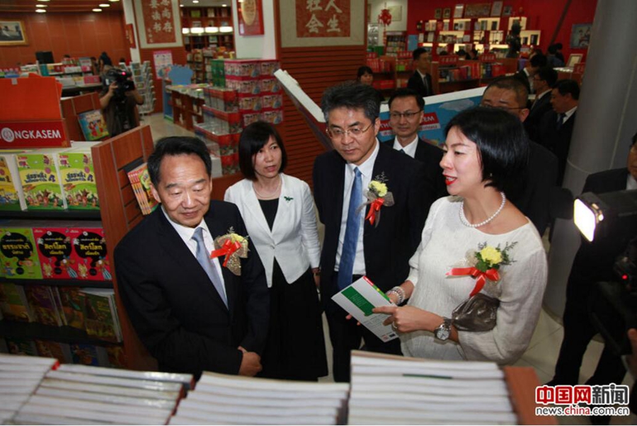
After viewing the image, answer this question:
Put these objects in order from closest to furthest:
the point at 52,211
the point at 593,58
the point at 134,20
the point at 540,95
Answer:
the point at 52,211 < the point at 593,58 < the point at 540,95 < the point at 134,20

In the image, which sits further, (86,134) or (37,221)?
(86,134)

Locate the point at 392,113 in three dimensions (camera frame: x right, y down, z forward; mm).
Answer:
(593, -797, 3270)

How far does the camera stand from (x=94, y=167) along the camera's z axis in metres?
2.14

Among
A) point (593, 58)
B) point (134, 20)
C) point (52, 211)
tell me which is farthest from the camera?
point (134, 20)

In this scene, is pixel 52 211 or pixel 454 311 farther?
pixel 52 211

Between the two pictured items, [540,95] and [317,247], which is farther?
[540,95]

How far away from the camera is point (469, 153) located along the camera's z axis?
157 centimetres

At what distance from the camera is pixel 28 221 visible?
2561 mm

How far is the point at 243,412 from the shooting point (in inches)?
30.7

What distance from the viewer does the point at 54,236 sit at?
2.45 m

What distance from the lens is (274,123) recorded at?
5.97 metres

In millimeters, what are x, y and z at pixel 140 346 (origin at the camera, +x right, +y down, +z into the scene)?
(-1138, 853, 2607)

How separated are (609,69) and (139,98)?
564cm

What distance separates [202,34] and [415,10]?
964 cm

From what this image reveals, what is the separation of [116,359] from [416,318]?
2134mm

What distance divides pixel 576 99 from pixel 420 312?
373 centimetres

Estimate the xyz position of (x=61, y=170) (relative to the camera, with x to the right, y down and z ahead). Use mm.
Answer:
(-1470, -241, 2330)

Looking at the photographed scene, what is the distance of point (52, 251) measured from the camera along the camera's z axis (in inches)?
96.8

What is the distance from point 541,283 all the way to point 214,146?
16.7 feet

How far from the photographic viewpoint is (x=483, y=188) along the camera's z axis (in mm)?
1610

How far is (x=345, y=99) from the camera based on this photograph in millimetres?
2082

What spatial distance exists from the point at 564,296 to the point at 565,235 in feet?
1.77
